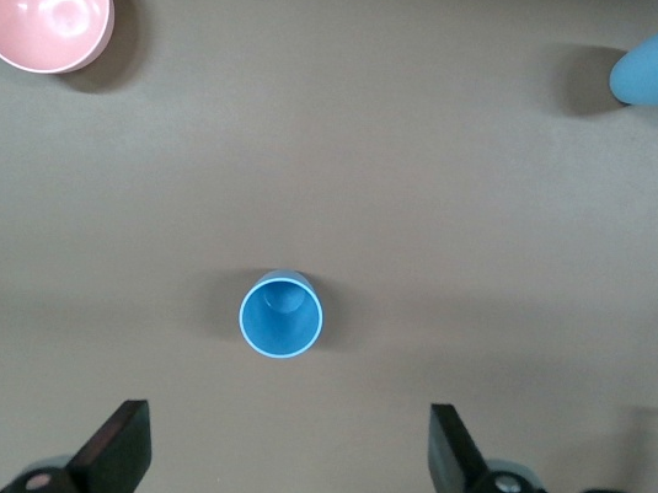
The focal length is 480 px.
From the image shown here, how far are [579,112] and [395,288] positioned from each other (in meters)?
0.285

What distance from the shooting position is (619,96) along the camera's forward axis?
1.703ft

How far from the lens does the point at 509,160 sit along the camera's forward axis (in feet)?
1.754

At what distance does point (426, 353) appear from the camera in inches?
22.23

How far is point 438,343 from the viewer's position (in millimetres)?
563

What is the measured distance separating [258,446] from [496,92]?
1.632 ft

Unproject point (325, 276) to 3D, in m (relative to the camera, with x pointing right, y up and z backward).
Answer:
(-0.004, -0.034, -0.549)

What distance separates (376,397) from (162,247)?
30.7cm

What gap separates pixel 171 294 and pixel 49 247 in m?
0.148

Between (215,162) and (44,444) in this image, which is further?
(44,444)

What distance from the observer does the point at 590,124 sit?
53.1 centimetres

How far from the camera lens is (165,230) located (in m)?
0.539

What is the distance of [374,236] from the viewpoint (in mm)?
544

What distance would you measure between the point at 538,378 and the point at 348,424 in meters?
0.234

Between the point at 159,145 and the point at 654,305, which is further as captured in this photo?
the point at 654,305

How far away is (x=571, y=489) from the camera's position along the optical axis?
0.594 m

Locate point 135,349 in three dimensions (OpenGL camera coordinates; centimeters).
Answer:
(-22.8, -12.2, -55.8)

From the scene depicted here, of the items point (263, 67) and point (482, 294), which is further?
point (482, 294)

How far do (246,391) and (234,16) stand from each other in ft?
1.398

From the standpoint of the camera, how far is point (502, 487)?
10.4cm

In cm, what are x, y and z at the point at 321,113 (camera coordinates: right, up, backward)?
(-0.8, 14.7, -52.4)
